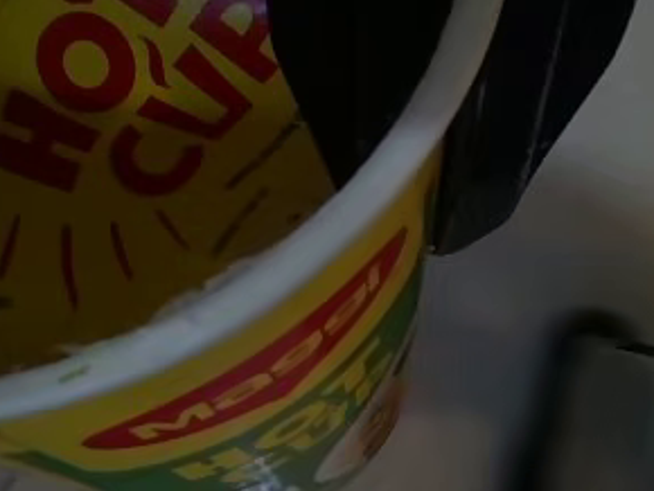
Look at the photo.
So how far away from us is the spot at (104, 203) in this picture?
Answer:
12.3 centimeters
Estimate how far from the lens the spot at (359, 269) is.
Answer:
6.7 centimeters
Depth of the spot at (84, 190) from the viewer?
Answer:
12.3 centimeters
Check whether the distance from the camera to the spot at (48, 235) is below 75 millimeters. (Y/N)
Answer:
N
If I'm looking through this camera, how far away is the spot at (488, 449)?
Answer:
58.0 centimeters
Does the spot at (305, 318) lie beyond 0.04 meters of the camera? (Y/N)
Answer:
Y
